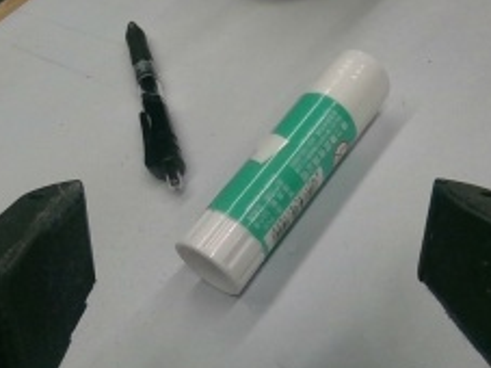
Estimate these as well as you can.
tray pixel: Not visible
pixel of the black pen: (x=154, y=104)
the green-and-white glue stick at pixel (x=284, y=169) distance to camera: 0.150 m
